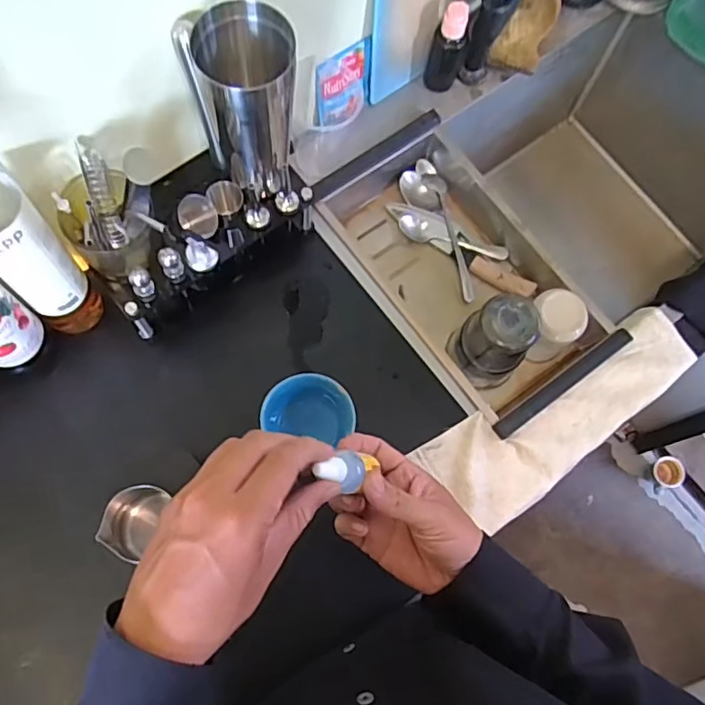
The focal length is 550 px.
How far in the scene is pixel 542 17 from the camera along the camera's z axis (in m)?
0.78

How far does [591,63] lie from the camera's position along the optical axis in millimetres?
939

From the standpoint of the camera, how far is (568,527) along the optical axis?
1.50 meters

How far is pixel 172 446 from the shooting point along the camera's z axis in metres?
0.59

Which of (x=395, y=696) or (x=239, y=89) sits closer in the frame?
(x=395, y=696)

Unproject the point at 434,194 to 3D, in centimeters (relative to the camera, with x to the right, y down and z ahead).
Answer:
(10.6, -19.7, 77.1)

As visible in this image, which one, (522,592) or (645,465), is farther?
(645,465)

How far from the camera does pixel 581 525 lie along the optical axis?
1.51 m

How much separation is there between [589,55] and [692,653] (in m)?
1.55

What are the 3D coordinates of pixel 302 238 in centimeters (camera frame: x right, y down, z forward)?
(-6.2, -13.1, 69.7)

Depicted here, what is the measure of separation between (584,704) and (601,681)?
0.02 m

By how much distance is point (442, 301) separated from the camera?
2.361 ft

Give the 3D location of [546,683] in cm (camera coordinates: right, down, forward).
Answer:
(14.0, 23.9, 36.5)

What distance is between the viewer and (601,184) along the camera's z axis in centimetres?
105.1

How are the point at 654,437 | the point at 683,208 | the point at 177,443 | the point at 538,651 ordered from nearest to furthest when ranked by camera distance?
the point at 538,651 < the point at 177,443 < the point at 683,208 < the point at 654,437

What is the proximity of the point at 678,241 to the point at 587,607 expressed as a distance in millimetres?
1009

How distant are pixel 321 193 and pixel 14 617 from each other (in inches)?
23.54

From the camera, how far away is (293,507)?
32.4 centimetres

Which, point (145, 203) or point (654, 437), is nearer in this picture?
point (145, 203)

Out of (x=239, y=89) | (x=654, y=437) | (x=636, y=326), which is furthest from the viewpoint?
(x=654, y=437)

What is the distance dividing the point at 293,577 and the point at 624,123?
880 millimetres

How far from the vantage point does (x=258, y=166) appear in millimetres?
602

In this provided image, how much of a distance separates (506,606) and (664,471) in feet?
4.65
